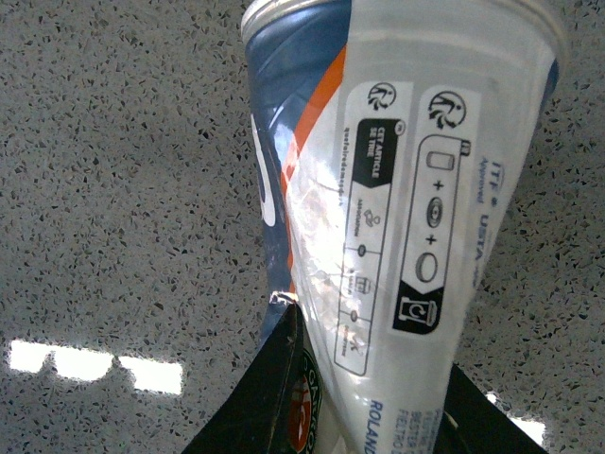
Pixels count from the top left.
I want to know how far the point at [534, 43] is from the camera. No need to be exact.
Answer:
6 cm
The point at [114, 382] is less than 6.9 cm from camera, true? Yes or no?
Answer:
no
How much distance separates the camera from the point at [33, 89]? No need to be exact.
Answer:
16 cm
What's the as-the-crow-flies distance from the point at [52, 43] to the point at [135, 396]? No need to be exact.
Answer:
15 cm
Where along the depth axis is the point at [52, 43], counting from the camera? No need to be exact.
Answer:
15 cm
Where along the depth axis is the point at [135, 396], counting from the camera? No need to be exact.
Answer:
16 cm
Is the point at [90, 203] out past 30 cm from the camera? Yes or no?
Answer:
no
